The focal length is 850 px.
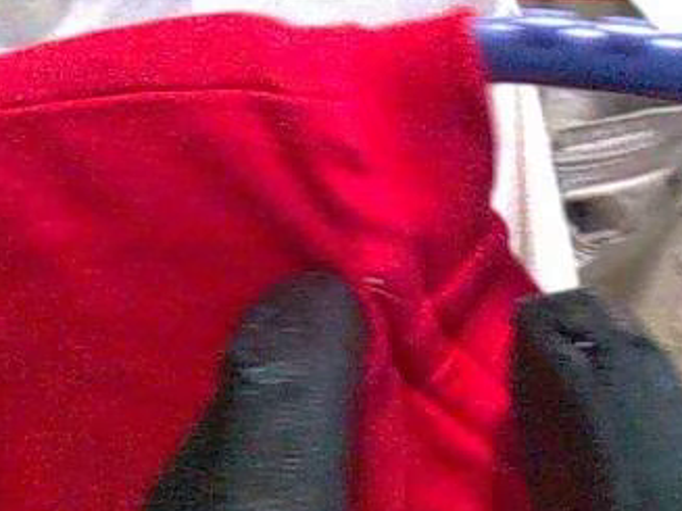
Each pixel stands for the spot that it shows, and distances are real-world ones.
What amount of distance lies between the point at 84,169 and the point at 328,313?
0.036m

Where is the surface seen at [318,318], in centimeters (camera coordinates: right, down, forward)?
(-0.2, 0.6, 8.7)

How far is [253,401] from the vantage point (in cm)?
7.1

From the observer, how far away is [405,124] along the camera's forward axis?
104 mm

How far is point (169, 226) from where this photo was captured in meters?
0.103

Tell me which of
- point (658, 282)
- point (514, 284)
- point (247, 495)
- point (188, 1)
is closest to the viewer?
point (247, 495)

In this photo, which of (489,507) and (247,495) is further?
(489,507)

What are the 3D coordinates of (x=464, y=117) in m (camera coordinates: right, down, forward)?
(0.015, -0.017, 0.104)

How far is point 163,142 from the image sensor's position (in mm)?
99

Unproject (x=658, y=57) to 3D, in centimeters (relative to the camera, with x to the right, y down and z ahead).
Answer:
(3.7, -2.3, 9.7)

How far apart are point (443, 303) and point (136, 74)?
0.046 m

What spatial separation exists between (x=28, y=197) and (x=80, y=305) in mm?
15

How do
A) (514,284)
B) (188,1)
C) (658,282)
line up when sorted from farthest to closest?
1. (658,282)
2. (188,1)
3. (514,284)

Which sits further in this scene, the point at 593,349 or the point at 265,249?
the point at 265,249

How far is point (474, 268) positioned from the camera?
0.354ft

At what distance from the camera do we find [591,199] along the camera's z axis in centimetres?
57.9

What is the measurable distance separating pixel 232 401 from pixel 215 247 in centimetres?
3.4

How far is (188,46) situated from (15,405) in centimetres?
5.2

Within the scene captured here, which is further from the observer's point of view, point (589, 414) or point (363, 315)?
point (363, 315)

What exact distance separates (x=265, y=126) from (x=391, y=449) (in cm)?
3.9

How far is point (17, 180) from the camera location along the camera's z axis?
0.104m

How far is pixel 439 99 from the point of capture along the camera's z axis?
0.104m

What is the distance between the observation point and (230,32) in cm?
10.0
